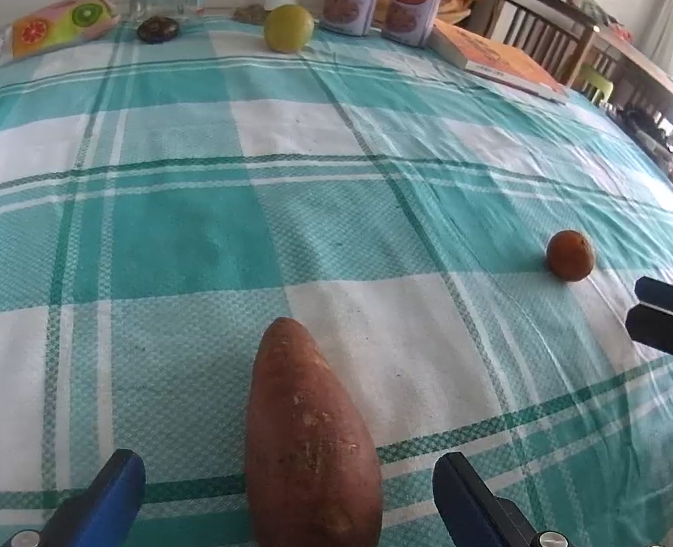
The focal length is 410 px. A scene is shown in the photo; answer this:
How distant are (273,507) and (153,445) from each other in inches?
2.06

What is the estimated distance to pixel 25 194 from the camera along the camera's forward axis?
17.9cm

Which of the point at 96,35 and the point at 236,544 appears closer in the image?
the point at 236,544

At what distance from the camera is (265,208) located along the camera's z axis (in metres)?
0.204

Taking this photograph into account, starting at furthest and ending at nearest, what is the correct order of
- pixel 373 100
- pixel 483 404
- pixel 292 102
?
pixel 373 100
pixel 292 102
pixel 483 404

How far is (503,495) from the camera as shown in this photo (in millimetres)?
134

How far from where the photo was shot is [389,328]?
0.570 feet

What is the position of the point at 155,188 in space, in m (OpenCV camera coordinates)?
(-0.092, -0.047, 0.199)

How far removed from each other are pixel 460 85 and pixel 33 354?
0.465 metres

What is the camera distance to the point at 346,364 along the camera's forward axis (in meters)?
0.157

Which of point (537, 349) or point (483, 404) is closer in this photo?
point (483, 404)

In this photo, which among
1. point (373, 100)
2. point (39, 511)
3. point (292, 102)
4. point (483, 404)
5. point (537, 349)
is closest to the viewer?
point (39, 511)

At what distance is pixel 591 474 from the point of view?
147 mm

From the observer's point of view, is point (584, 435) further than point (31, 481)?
Yes

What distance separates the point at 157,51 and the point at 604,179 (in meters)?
0.474

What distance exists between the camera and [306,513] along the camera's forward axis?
89mm

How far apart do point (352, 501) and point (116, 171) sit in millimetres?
203

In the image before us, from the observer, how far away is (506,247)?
0.778 ft

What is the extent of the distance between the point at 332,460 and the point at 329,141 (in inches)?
8.37

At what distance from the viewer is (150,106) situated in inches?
10.13

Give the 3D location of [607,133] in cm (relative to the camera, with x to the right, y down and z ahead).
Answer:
(44.1, -24.4, 54.2)

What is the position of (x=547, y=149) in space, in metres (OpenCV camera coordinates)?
(0.215, -0.133, 0.372)

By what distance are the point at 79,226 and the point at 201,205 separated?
6.2 centimetres
